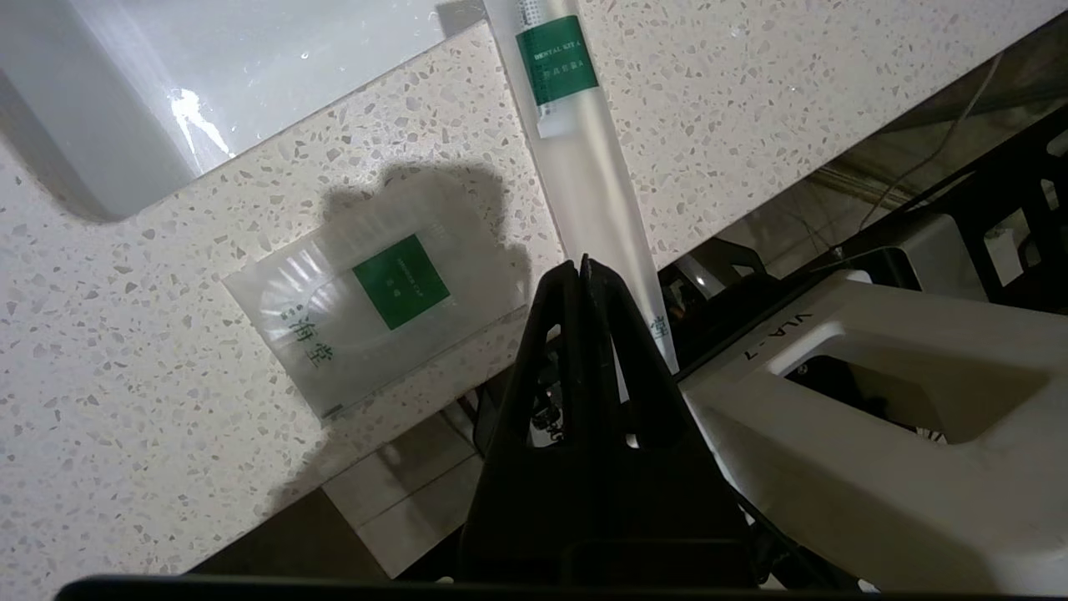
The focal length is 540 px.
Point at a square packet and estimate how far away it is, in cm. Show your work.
Pixel: (385, 308)
Opposite edges: (272, 351), (485, 225)
Size in the image = √((485 − 272)² + (351 − 225)²) = 247 px
Physical size ≈ 9.9 cm
Distance from the camera = focal length × physical size / size in the image = 540 × 9.9 / 247 = 21.6 cm
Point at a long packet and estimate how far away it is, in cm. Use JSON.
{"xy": [576, 158], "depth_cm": 22.5}
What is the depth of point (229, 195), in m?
0.207
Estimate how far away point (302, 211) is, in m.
0.213
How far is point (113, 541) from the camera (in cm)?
21.5
